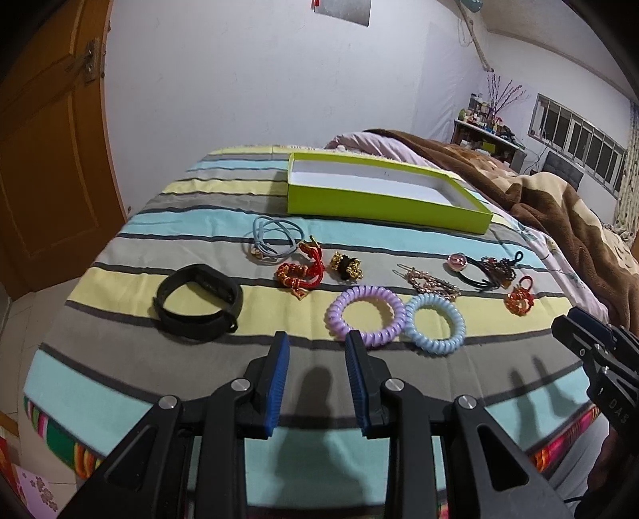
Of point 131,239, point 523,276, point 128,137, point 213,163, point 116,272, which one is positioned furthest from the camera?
point 128,137

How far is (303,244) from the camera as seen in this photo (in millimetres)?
201

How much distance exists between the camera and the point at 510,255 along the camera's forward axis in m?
0.257

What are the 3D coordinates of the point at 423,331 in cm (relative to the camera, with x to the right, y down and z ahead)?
(7.7, 4.1, 16.0)

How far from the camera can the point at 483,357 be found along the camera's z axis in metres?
0.143

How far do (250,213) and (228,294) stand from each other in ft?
0.410

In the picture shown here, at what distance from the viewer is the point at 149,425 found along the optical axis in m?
0.052

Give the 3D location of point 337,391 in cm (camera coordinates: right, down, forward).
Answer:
(1.2, 6.4, 12.4)

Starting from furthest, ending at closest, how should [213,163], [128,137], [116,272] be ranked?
[128,137], [213,163], [116,272]

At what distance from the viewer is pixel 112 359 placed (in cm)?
11.2

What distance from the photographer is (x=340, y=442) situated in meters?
0.101

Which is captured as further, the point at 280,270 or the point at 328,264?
the point at 328,264

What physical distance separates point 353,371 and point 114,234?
3.612 feet

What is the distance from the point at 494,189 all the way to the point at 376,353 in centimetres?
76.1

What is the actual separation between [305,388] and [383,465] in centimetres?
6.0

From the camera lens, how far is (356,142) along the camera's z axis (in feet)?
2.320

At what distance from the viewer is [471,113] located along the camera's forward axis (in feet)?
5.635

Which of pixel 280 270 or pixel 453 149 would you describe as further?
pixel 453 149

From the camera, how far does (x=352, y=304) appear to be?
0.175m

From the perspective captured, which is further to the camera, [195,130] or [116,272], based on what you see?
[195,130]

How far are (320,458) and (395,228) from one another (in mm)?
233

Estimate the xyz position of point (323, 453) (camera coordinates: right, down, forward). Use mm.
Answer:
(4, 87, 96)

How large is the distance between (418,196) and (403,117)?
1.668m
